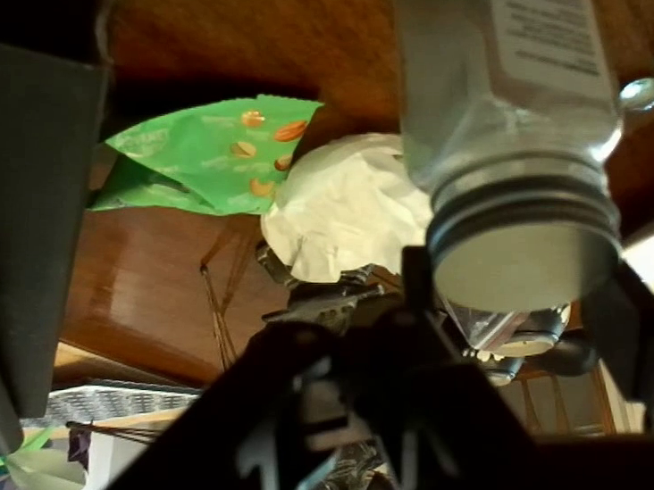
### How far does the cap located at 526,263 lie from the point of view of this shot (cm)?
14.2 cm.

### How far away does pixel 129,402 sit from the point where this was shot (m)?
0.667 m.

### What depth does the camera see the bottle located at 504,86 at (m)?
0.135 m.

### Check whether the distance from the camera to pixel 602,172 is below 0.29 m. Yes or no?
Yes.

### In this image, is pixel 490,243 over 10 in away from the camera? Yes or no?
No.

